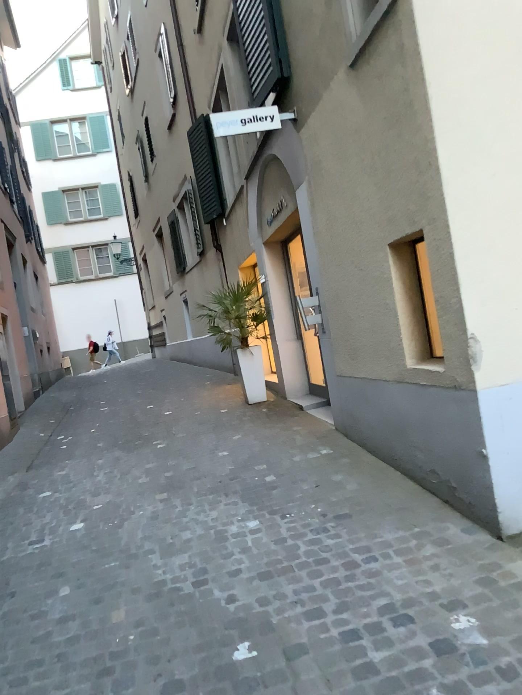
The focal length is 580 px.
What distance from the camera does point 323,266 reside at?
4688 mm

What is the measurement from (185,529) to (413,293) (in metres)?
1.93

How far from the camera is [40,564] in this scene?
327 cm

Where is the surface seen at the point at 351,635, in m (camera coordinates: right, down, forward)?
(0.34, 1.11, 2.17)

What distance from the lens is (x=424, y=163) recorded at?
2848mm

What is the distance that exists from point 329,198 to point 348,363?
1.29 metres

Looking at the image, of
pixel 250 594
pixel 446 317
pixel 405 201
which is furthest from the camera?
pixel 405 201

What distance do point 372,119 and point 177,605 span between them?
2783 millimetres

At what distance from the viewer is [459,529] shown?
2.89 meters

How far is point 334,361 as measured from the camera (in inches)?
193

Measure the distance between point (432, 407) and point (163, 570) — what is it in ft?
5.52

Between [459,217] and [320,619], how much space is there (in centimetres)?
188

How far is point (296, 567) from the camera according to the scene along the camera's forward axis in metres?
2.75

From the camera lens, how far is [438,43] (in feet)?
9.06

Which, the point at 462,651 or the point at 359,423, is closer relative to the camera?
the point at 462,651

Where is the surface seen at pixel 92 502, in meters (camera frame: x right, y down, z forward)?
(-1.20, 1.17, 4.19)

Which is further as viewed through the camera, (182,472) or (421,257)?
(182,472)

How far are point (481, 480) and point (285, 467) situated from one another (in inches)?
69.2

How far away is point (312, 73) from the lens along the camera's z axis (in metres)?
4.23

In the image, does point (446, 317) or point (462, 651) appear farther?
point (446, 317)

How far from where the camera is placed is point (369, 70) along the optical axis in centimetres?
331

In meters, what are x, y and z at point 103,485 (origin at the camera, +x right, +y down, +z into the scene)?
(-1.22, 1.14, 4.54)

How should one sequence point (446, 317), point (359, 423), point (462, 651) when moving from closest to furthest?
1. point (462, 651)
2. point (446, 317)
3. point (359, 423)
